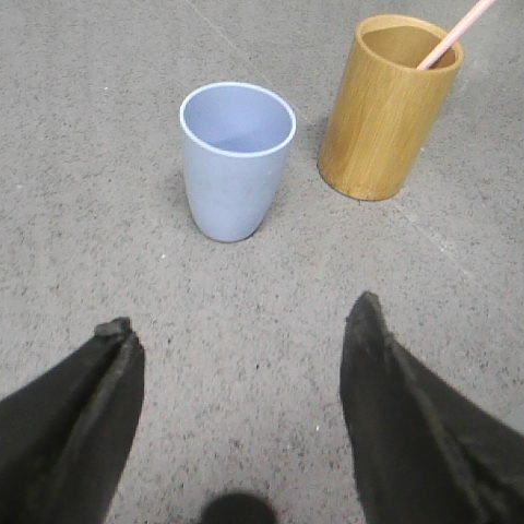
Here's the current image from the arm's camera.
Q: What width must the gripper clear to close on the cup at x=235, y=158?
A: roughly 6.9 centimeters
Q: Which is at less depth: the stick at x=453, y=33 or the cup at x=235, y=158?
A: The cup is in front.
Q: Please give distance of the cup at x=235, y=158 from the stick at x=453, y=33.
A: It comes to 20.2 centimeters.
